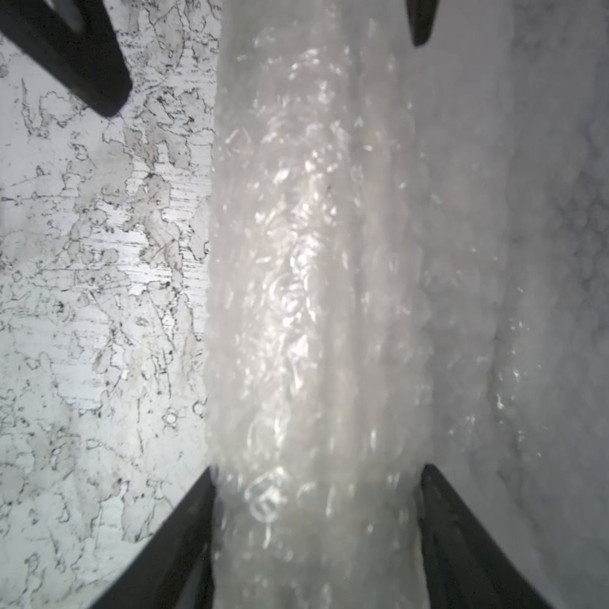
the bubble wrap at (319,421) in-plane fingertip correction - 0.0 in left, 1.2 in up
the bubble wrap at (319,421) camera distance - 3.0 in
